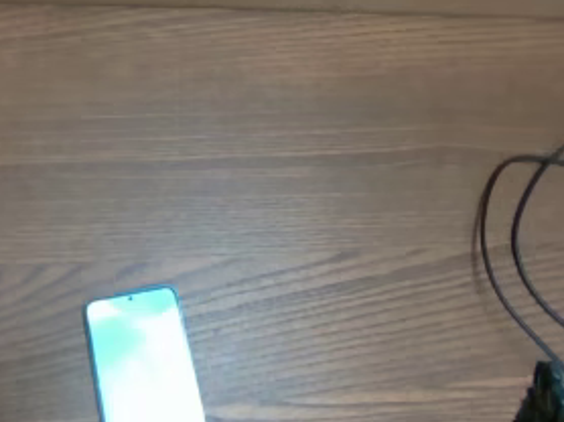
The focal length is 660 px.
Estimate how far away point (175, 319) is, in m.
0.534
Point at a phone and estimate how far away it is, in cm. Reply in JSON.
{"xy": [145, 380], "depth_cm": 51.3}
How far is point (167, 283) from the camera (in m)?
0.552
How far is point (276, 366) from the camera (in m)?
0.543
